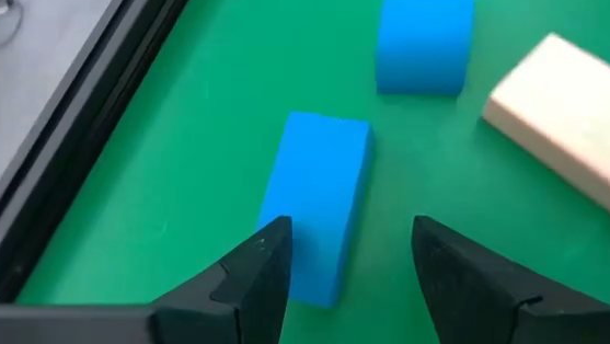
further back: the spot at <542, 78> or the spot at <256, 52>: the spot at <256, 52>
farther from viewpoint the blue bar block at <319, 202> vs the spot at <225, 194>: the spot at <225, 194>
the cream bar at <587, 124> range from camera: 0.094m
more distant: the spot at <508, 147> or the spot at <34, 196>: the spot at <34, 196>
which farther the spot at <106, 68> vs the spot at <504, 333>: the spot at <106, 68>
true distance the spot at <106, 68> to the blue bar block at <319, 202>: 0.110m
